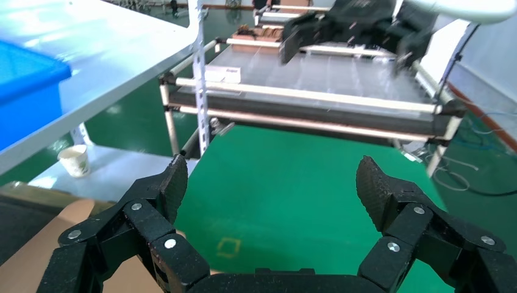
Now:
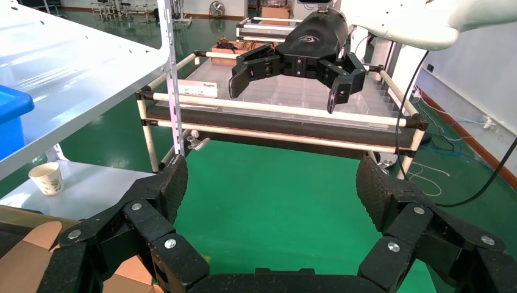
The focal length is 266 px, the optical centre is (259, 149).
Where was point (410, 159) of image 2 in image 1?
[443, 149]
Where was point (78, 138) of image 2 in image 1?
[101, 125]
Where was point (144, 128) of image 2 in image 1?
[166, 114]
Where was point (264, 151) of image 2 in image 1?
[290, 136]
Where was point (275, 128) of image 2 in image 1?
[299, 115]
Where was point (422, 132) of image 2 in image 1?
[459, 120]
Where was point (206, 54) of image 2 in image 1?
[227, 40]
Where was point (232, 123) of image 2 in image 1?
[255, 109]
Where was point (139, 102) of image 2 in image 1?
[162, 87]
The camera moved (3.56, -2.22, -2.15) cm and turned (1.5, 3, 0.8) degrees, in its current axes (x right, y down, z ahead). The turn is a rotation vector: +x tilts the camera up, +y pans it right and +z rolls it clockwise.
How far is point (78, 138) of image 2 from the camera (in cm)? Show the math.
In image 1: (101, 125)
Lens distortion: small
Corrected for the turn = (101, 125) rotated by (-1.5, -3, -0.8) degrees = (82, 134)
Shift in x = 82 − 78 = 4 px, too small to triangulate
Estimated depth ≈ 227.5 cm
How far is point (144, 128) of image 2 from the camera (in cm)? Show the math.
In image 1: (166, 114)
Lens distortion: small
Corrected for the turn = (166, 114) rotated by (-1.5, -3, -0.8) degrees = (150, 122)
Shift in x = 150 − 144 = 6 px, too small to triangulate
Estimated depth ≈ 109.3 cm
